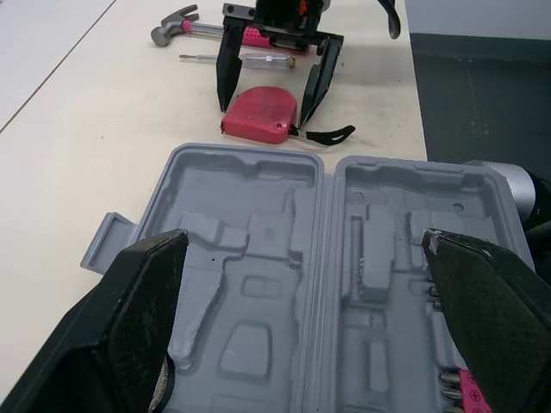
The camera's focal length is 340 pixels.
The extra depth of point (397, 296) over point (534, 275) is 14 cm.
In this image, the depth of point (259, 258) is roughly 23 cm.
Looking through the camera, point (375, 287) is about 20 cm away.
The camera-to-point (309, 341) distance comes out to 18 cm.
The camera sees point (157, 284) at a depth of 8 cm.
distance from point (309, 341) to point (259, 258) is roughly 7 cm
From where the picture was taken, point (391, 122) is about 30 cm away.
